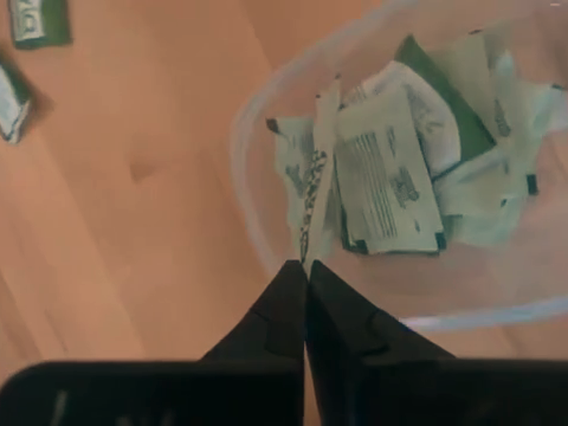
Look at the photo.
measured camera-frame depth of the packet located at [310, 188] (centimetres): 14.3
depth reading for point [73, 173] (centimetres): 21.9
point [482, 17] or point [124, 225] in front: point [482, 17]
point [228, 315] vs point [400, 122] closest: point [400, 122]
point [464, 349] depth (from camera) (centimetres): 17.0
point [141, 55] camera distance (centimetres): 18.9
